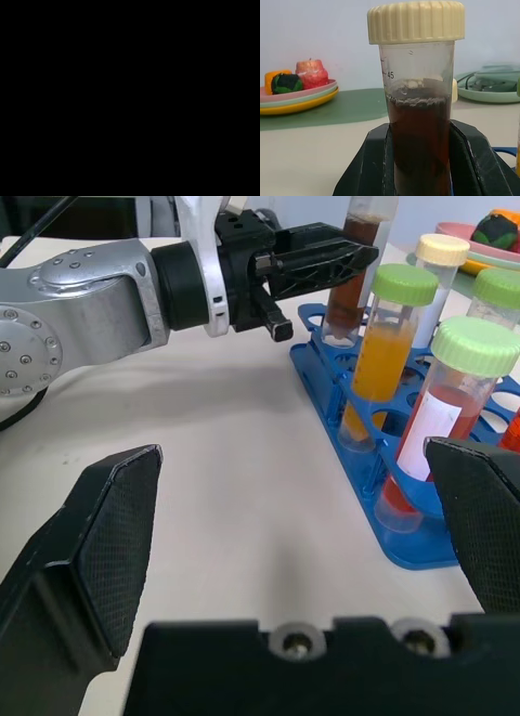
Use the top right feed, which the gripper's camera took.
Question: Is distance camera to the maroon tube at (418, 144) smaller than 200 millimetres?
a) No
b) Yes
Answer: b)

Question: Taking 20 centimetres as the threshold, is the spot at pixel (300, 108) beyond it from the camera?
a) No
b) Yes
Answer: b)

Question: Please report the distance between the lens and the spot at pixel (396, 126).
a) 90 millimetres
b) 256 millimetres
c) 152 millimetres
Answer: a)

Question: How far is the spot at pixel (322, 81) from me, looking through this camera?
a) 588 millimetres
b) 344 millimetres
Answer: a)

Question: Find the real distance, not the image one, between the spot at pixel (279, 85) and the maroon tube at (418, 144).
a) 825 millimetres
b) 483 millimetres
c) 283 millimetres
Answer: b)

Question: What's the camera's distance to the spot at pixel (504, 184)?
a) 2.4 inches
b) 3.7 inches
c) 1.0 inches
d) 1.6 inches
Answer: a)

